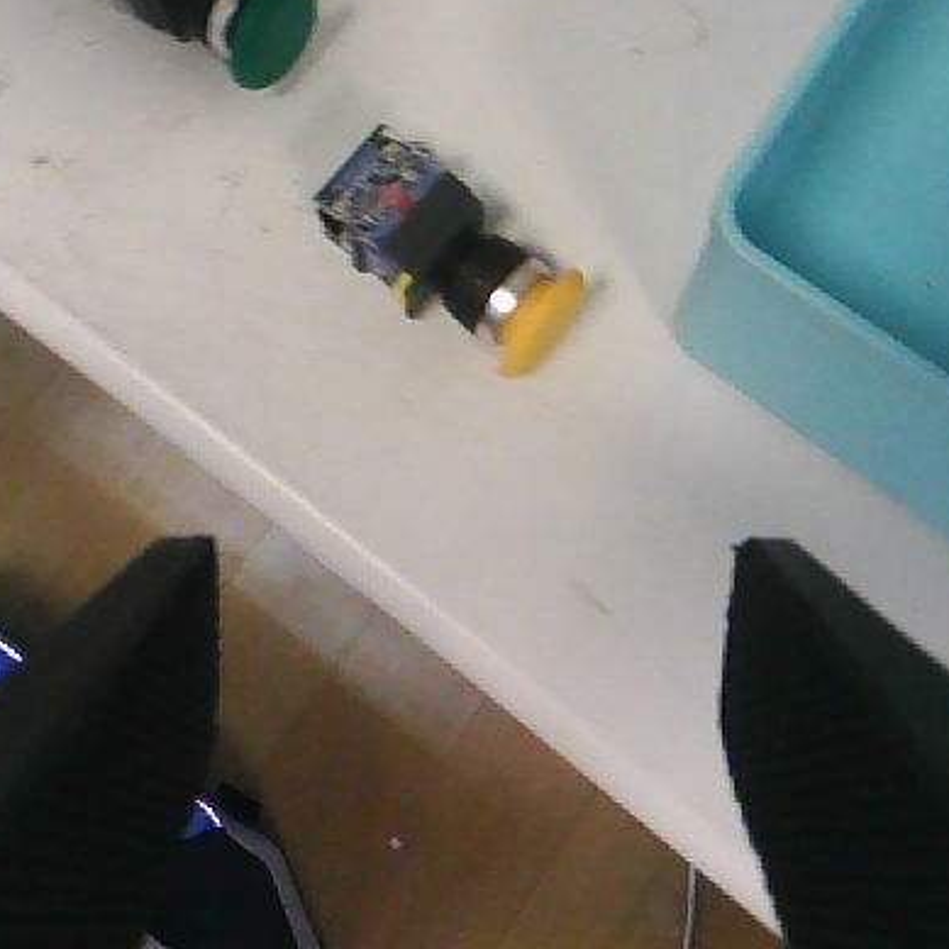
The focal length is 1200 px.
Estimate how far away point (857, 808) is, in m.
0.083
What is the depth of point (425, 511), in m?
0.352
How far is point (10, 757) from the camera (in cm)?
7.4
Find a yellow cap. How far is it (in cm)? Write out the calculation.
Pixel: (545, 313)
Endpoints: (500, 372), (574, 272)
Span in pixels = √((574 - 500)² + (372 - 272)²) = 124 px
Real span ≈ 3.5 cm
Depth = focal length × real span / span in pixels = 1200 × 3.5 / 124 = 33.9 cm
